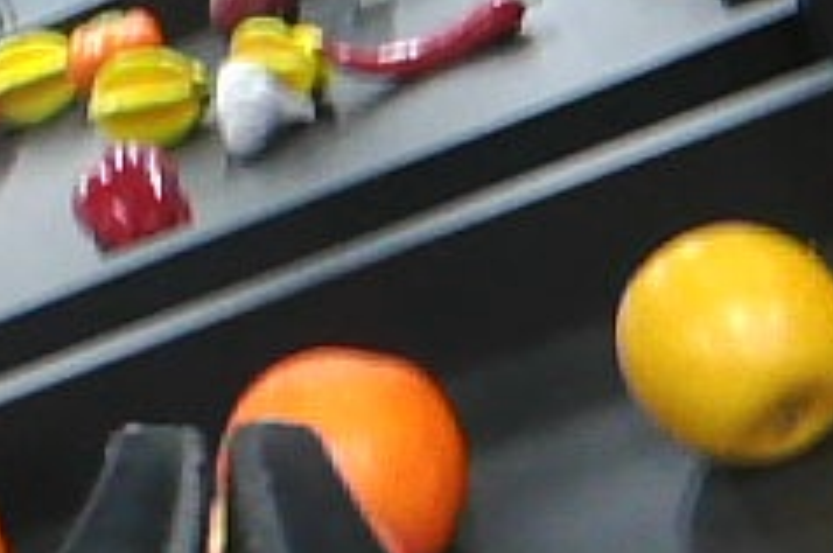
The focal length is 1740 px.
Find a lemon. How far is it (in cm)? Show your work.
Pixel: (733, 337)
Edges: (652, 253), (830, 431)
Size in pixels = sqrt((830 - 652)^2 + (431 - 253)^2) = 252 px
Real size: about 8.7 cm
Depth = focal length * real size / size in pixels = 1740 * 8.7 / 252 = 60.1 cm
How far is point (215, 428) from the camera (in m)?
0.817
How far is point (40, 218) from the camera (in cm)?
128.3
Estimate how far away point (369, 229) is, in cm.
89.7
